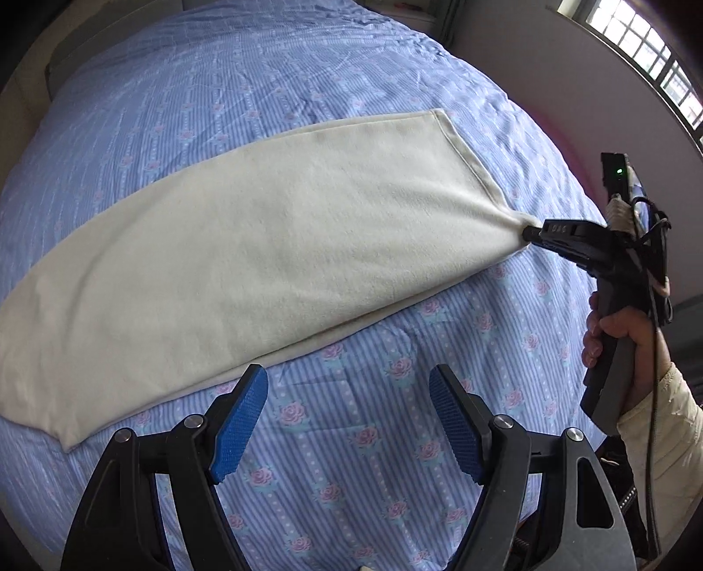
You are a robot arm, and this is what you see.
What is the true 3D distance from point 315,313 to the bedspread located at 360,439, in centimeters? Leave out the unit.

11.7

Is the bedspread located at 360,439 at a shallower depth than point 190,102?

yep

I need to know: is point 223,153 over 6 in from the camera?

yep

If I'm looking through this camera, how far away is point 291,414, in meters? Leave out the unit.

0.211

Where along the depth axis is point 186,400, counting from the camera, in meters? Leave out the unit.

0.202

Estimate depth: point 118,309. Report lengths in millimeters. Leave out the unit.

209

